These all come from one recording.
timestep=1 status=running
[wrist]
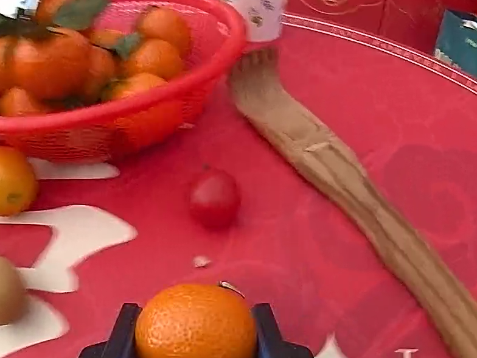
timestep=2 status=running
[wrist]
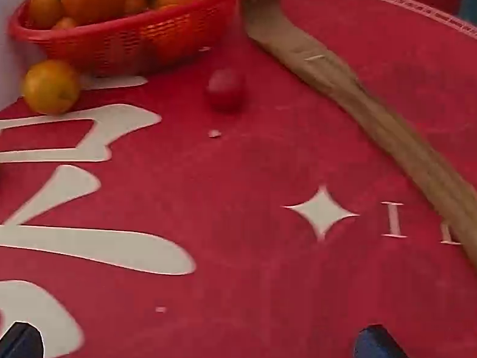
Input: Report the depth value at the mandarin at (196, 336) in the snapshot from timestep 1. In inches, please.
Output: 3.6 inches
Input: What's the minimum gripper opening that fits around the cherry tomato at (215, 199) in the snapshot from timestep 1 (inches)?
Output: 0.9 inches
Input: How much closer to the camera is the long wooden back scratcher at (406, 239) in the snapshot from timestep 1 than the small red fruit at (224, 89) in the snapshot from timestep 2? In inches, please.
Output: 1.6 inches
